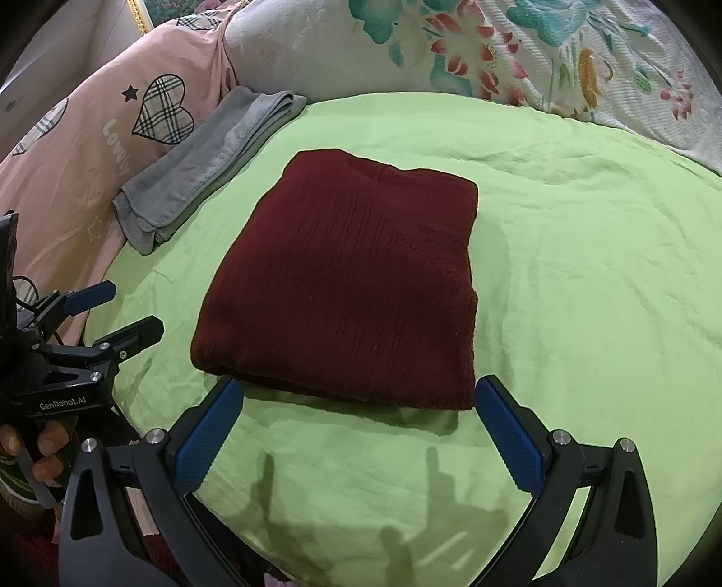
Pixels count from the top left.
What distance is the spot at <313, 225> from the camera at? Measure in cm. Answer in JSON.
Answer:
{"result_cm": 21.3}
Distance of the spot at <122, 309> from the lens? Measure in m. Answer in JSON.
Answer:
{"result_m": 0.335}
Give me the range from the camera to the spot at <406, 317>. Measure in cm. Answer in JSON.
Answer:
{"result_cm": 17.2}
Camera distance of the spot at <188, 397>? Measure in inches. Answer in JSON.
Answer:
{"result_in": 8.8}
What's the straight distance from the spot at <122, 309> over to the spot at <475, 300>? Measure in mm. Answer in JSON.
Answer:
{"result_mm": 494}
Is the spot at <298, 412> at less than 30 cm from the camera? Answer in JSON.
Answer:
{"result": true}
